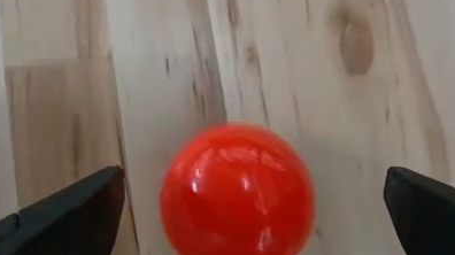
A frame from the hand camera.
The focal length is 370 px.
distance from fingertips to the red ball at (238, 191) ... 1.2 cm.
